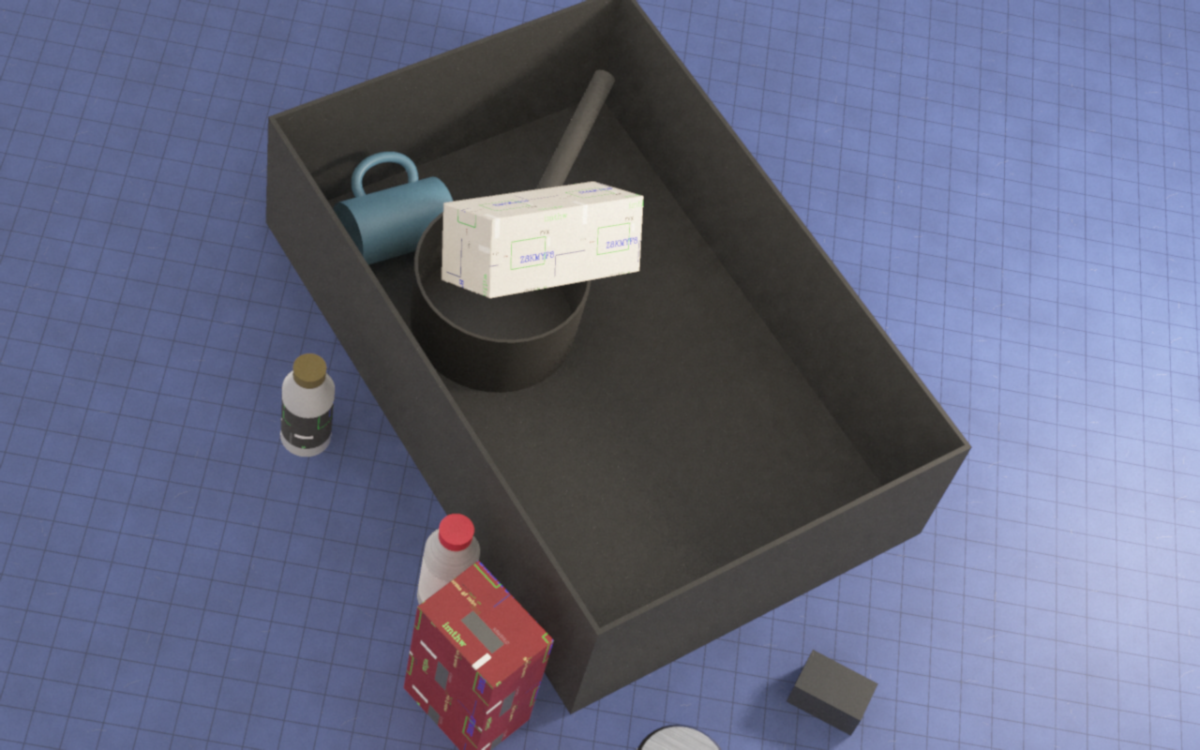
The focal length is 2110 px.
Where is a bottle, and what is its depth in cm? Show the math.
Position in the image: (307, 407)
Edges: (281, 404), (333, 405)
Apparent span = sqrt((333 - 281)^2 + (405 - 404)^2) = 52 px
True span ≈ 4.7 cm
Depth = focal length * true span / apparent span = 2110 * 4.7 / 52 = 190.7 cm
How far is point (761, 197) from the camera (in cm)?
204.9
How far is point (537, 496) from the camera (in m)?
2.00
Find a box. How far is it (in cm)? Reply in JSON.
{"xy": [475, 660], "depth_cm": 172.0}
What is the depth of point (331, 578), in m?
1.93
